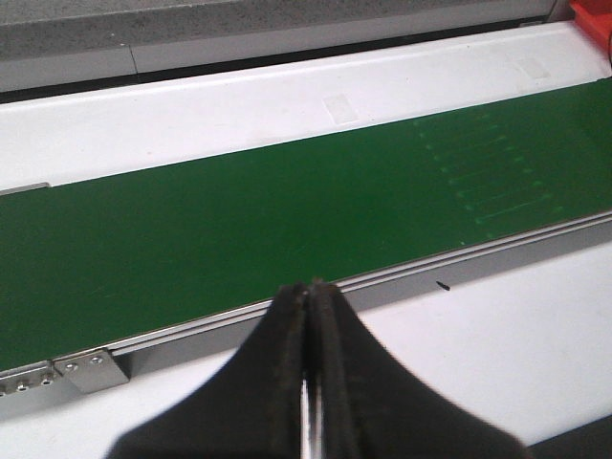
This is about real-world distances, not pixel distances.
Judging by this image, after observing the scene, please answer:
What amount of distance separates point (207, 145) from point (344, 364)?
18.33 inches

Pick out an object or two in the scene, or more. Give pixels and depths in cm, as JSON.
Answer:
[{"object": "green belt", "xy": [238, 220], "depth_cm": 38.0}]

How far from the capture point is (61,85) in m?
0.553

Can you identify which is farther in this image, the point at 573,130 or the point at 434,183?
the point at 573,130

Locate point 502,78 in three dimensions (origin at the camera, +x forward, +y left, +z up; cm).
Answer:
(61.8, -25.6, 16.9)

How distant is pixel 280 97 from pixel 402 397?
0.532m

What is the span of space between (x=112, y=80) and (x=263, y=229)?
0.324 meters

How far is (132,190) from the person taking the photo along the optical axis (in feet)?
1.286

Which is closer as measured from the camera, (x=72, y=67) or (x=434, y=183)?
(x=434, y=183)

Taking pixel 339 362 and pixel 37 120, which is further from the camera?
pixel 37 120

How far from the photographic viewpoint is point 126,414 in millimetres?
355

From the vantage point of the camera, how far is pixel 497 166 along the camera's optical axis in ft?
1.409

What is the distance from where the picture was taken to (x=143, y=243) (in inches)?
14.28

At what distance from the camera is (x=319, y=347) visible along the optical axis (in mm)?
95

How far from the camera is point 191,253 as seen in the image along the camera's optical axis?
0.360m

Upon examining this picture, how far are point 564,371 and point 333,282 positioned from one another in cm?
21.4

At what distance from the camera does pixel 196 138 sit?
525 millimetres

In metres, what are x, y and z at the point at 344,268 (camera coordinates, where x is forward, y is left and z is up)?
(0.359, -0.029, -0.046)
